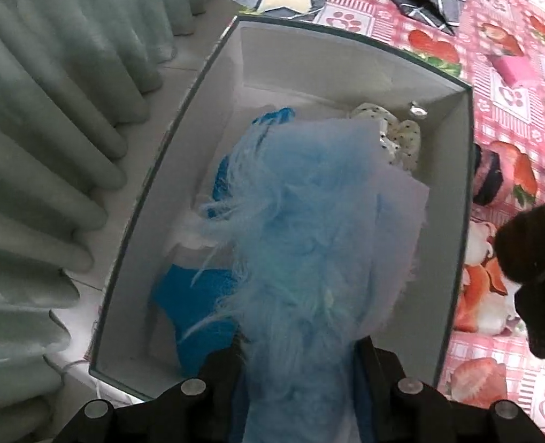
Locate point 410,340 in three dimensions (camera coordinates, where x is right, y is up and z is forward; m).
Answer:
(0.100, -0.086, 0.213)

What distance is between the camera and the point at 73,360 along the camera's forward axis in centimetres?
76.0

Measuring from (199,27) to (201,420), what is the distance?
1.291 m

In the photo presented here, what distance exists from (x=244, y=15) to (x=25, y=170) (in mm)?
552

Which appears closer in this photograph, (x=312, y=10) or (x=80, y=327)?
(x=312, y=10)

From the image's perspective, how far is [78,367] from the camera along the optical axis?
29.73 inches

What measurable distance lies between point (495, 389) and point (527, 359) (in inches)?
2.09

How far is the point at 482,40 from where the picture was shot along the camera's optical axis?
1.202 ft

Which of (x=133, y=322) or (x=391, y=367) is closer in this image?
(x=391, y=367)

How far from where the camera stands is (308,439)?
88mm

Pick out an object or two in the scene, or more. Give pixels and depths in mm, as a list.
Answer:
- box (461,176): 211 mm

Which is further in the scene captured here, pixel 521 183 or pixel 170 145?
pixel 521 183

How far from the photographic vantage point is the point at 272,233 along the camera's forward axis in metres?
0.093

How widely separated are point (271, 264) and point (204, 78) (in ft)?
0.582

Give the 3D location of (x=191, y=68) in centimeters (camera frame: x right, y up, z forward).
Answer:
(-28.0, 51.7, 100.7)

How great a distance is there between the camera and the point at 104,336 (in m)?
0.169

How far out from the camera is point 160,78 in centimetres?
96.4

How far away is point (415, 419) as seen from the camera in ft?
0.201
